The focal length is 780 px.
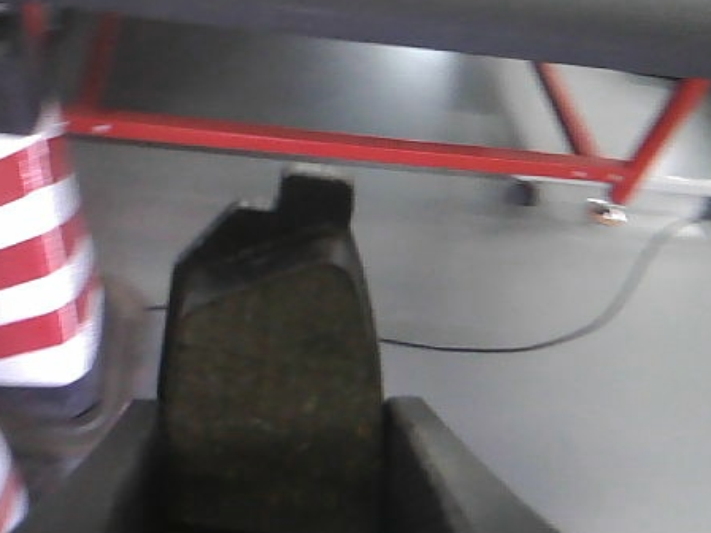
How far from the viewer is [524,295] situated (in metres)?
1.71

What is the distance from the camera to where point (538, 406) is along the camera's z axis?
1.51 m

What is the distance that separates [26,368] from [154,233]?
51.8 cm

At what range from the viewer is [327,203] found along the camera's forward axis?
0.13 metres

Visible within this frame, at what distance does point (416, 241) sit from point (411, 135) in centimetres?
35.9

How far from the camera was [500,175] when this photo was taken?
6.485ft

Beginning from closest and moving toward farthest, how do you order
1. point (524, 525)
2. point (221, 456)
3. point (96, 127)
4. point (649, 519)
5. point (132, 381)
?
1. point (524, 525)
2. point (221, 456)
3. point (132, 381)
4. point (649, 519)
5. point (96, 127)

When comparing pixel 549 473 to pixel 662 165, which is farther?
pixel 662 165

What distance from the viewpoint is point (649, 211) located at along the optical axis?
6.525ft

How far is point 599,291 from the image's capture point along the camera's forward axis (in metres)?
1.77

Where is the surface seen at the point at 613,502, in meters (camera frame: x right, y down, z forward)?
(0.435, 0.402, 1.400)

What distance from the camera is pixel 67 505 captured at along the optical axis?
9.1 cm

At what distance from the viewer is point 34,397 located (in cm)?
118.9

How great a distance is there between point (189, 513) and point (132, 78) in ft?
6.42

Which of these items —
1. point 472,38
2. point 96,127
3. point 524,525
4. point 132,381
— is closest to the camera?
point 524,525

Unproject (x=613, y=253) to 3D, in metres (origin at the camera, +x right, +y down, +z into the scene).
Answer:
(0.584, -0.031, 1.865)

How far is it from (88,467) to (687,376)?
170.2 cm

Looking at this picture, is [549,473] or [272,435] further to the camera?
[549,473]

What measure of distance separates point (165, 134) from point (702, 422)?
121.0cm

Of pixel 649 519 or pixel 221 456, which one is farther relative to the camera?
pixel 649 519

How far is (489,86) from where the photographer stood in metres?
2.22

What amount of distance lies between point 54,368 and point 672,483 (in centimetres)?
107.5

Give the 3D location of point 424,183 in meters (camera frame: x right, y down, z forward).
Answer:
(0.164, -0.201, 1.906)
